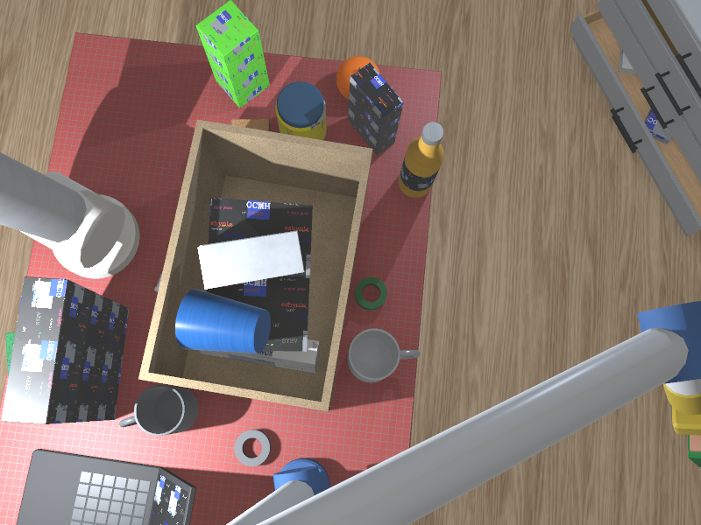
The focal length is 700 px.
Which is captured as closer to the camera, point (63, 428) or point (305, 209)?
point (305, 209)

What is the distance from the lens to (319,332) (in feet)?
3.887

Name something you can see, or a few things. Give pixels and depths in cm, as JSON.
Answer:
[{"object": "mug", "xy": [376, 355], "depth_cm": 117.8}, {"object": "box", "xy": [373, 108], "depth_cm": 109.9}]

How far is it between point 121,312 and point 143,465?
24.8cm

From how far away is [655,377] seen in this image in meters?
0.639

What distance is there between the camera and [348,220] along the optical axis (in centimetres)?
122.4

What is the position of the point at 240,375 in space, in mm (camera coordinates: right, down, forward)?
(-183, 188, 1167)

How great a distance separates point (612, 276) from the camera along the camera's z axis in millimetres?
1987

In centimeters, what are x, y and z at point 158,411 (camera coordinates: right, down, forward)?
(-31.5, 24.5, 115.2)

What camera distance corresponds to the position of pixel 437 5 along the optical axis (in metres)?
2.144

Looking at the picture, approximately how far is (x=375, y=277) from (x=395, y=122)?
0.261 metres

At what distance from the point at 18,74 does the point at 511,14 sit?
1.482m

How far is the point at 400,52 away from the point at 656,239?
3.029 ft

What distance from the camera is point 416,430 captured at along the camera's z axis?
1.890 m

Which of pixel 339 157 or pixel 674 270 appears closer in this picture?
pixel 339 157

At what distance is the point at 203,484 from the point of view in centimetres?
113.4

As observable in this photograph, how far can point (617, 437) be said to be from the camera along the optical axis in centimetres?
189.8

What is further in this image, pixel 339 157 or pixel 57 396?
pixel 339 157
